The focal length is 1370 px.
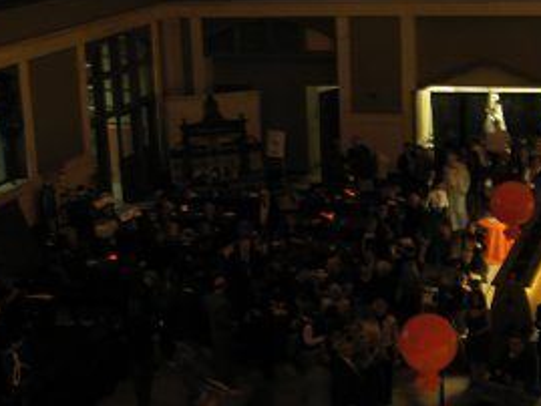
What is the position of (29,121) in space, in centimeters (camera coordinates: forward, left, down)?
(2122, 373, -126)

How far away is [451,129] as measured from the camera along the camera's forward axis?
84.3ft

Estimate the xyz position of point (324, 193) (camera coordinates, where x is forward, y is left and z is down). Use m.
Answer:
(21.26, -0.84, -0.14)

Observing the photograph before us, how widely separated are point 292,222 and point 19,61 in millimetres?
4823

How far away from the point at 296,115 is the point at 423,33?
9.95 feet

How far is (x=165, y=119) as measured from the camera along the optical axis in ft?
86.0

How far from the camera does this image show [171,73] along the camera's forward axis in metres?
26.3

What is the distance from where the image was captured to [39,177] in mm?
21537

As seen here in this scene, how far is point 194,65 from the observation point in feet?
87.1

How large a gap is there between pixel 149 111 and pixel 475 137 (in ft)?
20.2

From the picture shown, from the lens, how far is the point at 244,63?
26.7 metres

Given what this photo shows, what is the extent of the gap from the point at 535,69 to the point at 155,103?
23.5 feet

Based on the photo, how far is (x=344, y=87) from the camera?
84.9ft

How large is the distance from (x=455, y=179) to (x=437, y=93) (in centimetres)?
508

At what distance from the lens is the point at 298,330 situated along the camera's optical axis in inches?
574

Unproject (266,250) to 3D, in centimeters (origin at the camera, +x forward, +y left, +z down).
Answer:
(1803, 5, 62)

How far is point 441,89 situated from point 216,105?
4.22m

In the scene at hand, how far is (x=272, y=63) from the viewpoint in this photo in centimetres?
2658
